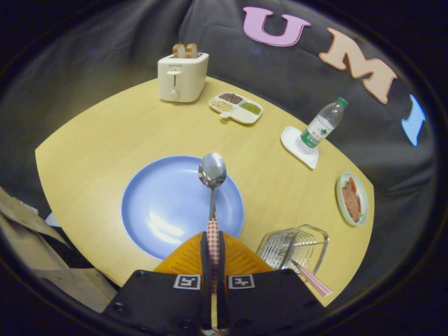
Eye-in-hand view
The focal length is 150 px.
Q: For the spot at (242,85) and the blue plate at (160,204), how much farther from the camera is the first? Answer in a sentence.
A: In this image, the spot at (242,85) is behind the blue plate at (160,204) by roughly 386mm.
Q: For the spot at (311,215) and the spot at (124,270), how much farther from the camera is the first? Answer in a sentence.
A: In this image, the spot at (311,215) is behind the spot at (124,270) by roughly 144mm.
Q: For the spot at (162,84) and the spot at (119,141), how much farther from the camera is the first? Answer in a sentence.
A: In this image, the spot at (162,84) is behind the spot at (119,141) by roughly 55mm.
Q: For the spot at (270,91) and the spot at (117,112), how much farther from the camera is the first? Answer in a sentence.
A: In this image, the spot at (270,91) is behind the spot at (117,112) by roughly 218mm.
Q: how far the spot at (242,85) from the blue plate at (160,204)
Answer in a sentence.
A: The real-world distance between the spot at (242,85) and the blue plate at (160,204) is approximately 689mm.
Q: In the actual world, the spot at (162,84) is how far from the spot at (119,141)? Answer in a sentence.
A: The estimated distance from the spot at (119,141) to the spot at (162,84) is 232mm.
